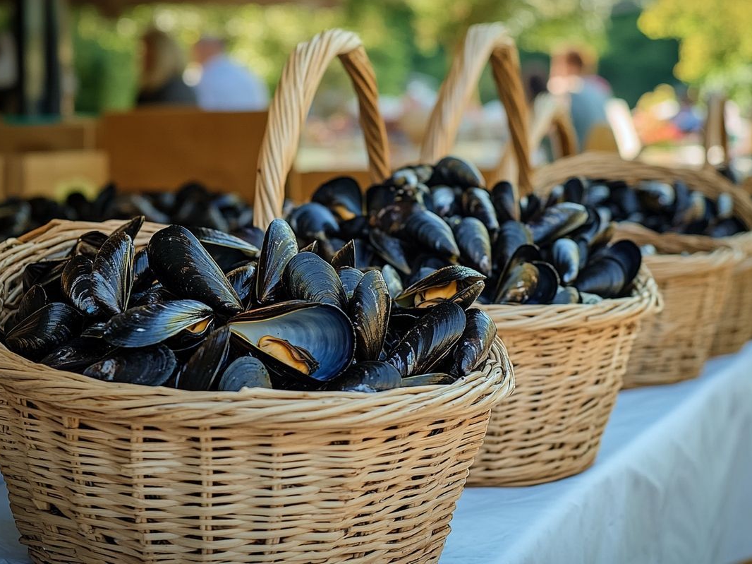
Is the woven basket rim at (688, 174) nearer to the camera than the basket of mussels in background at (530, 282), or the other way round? basket of mussels in background
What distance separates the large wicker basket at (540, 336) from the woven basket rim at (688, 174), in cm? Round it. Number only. 76
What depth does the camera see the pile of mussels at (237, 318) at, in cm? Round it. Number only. 89
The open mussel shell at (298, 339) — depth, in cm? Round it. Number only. 87
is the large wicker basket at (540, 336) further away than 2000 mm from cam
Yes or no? no
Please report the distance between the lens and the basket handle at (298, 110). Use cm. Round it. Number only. 117
